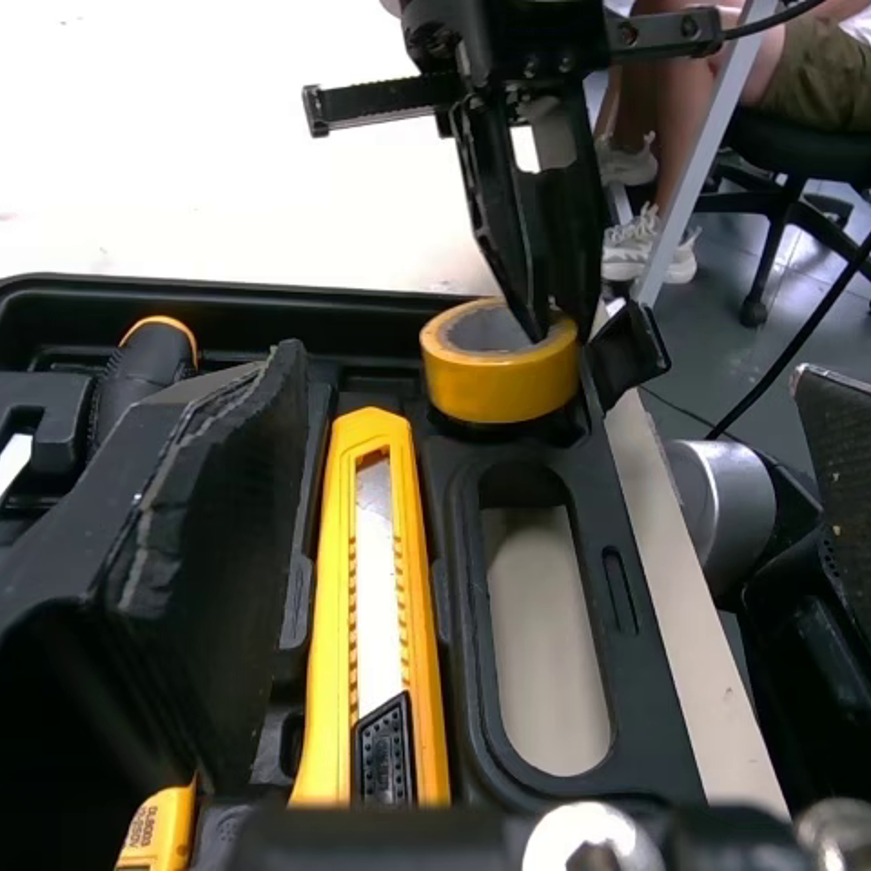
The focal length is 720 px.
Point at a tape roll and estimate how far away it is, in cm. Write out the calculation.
Position in the image: (489, 376)
Endpoints: (425, 362), (576, 362)
Size in pixels = 576 - 425 = 151 px
True size: about 4.4 cm
Depth = focal length * true size / size in pixels = 720 * 4.4 / 151 = 21.0 cm
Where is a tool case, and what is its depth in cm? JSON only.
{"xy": [17, 352], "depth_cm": 22.2}
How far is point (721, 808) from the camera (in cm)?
5.1
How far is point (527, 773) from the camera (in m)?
0.14
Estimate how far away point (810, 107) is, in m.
1.12
